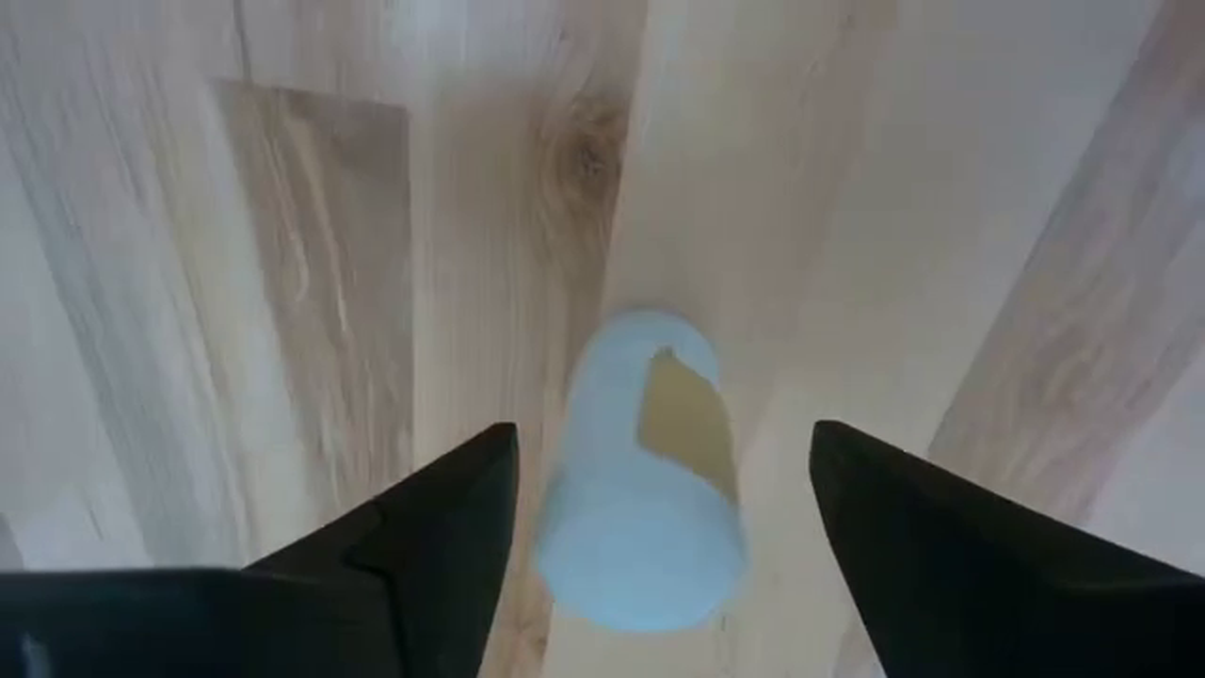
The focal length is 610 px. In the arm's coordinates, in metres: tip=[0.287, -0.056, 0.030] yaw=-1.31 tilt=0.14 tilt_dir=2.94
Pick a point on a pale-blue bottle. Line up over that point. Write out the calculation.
Pale-blue bottle: at (637, 509)
Spot straight below the gripper: (664, 452)
Gap right in the picture ~ -0.004 m
Gap up in the picture ~ 0.004 m
Picture right, in the arm's axes = (cos(yaw), sin(yaw)) = (cos(-1.31), sin(-1.31)) = (0.258, -0.966)
Picture up, in the arm's axes = (-sin(yaw), cos(yaw)) = (0.966, 0.258)
Move = gap right * picture right + gap up * picture up = -0.004 * (0.258, -0.966) + 0.004 * (0.966, 0.258) = (0.003, 0.005) m
Target = tip + move = (0.287, -0.056) + (0.003, 0.005) = (0.290, -0.051) m
Length of the move = sqrt(0.003**2 + 0.005**2) = 0.006 m
Lined up before the move (within 0.02 m)? 0.006 < 0.02, so yes
